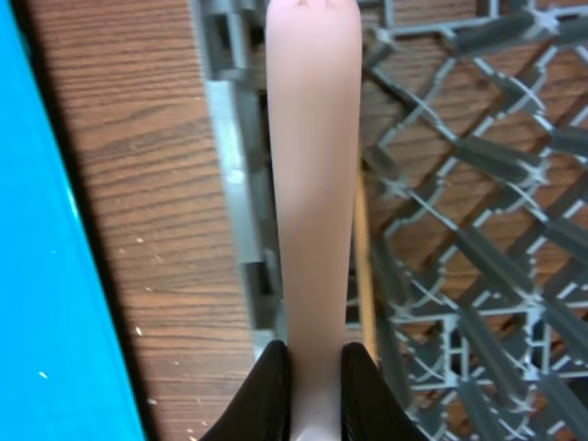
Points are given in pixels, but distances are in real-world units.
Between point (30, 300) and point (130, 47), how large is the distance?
0.18 metres

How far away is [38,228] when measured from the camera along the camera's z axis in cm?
26.1

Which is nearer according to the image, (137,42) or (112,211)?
(137,42)

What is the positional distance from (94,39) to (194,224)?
12.0 centimetres

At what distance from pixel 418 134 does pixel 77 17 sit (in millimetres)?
204

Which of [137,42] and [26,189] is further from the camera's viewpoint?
[26,189]

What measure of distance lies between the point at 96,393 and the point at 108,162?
0.17 meters

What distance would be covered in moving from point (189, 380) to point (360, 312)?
0.464 feet

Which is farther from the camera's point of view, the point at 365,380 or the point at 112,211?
the point at 112,211

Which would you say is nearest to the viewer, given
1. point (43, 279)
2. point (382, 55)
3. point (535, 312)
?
point (382, 55)

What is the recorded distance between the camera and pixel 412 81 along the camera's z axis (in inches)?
8.51

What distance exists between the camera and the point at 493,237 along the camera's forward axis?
0.24 m

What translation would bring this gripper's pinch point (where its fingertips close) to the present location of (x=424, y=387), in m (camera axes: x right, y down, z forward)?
(0.083, 0.078, 0.167)

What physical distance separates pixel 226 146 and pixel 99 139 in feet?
0.48

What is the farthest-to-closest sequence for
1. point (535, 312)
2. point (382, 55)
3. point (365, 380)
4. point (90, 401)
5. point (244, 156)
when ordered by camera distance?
point (90, 401) > point (535, 312) > point (382, 55) > point (244, 156) > point (365, 380)

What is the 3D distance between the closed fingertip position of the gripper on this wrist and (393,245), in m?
0.16

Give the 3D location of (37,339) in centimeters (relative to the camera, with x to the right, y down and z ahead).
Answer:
(-17.9, 8.4, 28.6)

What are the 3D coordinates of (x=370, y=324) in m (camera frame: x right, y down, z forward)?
(0.046, 0.062, 0.236)

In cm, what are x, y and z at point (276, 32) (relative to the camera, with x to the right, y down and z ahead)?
(-0.3, -2.8, 5.9)

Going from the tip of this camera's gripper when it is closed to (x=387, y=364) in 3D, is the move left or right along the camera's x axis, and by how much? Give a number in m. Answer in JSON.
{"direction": "right", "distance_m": 0.045}

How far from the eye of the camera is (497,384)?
0.18 metres

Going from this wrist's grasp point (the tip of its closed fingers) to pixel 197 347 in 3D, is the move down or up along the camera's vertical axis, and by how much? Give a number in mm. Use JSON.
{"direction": "down", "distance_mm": 55}

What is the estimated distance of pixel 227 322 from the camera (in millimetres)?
278

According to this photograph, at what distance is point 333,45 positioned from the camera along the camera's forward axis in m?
0.06

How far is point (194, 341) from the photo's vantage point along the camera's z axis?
0.28m

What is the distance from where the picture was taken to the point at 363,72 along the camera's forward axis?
21.9cm

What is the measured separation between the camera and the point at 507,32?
166 millimetres
